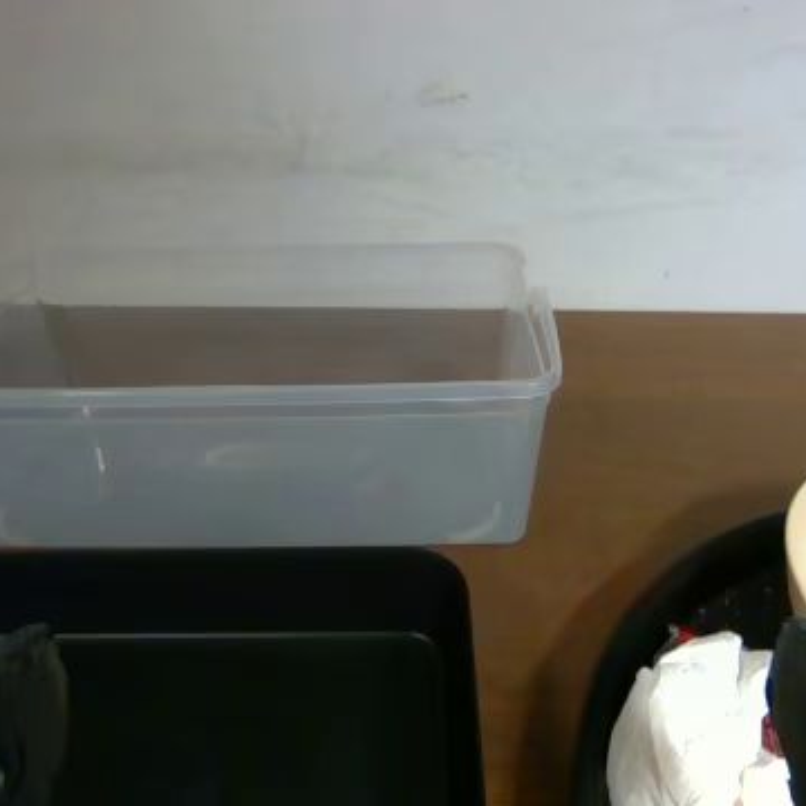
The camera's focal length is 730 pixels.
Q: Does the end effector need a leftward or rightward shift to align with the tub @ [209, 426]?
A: left
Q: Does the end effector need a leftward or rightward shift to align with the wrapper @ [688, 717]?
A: right
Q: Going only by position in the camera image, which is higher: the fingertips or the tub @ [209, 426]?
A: the tub @ [209, 426]
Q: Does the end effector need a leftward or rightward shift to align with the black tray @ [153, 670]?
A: left
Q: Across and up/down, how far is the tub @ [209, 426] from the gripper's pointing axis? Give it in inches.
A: left 3.6 and down 2.8
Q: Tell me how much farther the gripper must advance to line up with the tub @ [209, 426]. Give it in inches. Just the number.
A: 8.0
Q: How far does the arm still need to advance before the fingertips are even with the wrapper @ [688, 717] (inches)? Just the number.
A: 3.3
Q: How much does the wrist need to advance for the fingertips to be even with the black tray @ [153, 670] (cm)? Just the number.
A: 14.7
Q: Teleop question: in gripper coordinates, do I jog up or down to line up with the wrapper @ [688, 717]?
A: down
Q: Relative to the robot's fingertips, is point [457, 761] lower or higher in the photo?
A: lower
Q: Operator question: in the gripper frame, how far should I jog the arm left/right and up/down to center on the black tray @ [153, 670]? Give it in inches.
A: left 4.3 and down 6.1
